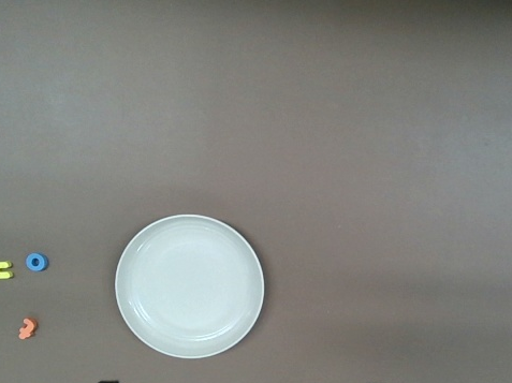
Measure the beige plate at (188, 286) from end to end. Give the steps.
Real size: about 20.0 cm
Edges: (115, 286), (264, 286)
Size in pixels = 264 - 115 = 149 px
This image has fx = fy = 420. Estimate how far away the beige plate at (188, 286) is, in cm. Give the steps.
Distance from the camera = focal length * real size / size in pixels = 420 * 20.0 / 149 = 56.4 cm
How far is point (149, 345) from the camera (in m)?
0.570
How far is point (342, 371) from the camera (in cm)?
60.0
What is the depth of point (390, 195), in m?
0.565
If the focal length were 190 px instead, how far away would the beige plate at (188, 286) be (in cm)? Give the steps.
Distance from the camera = focal length * real size / size in pixels = 190 * 20.0 / 149 = 25.5 cm
